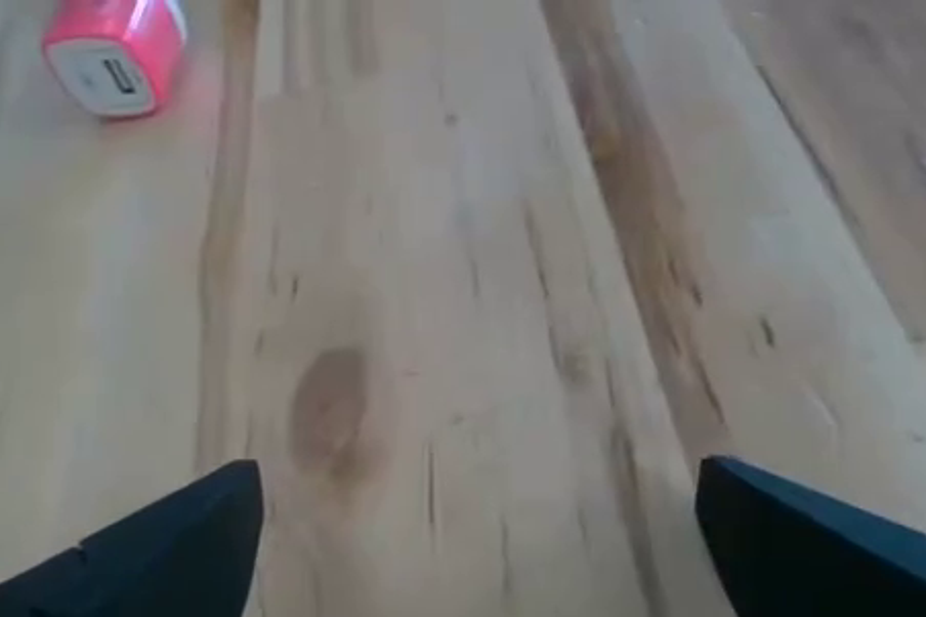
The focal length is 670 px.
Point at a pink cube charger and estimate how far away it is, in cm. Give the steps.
Pixel: (115, 39)
Edge pixels: (46, 58), (181, 58)
Apparent span = 181 - 46 = 135 px
Physical span: about 3.7 cm
Depth = focal length * physical span / apparent span = 670 * 3.7 / 135 = 18.4 cm
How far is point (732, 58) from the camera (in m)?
0.163
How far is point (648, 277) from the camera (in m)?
0.137
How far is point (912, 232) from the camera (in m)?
0.129
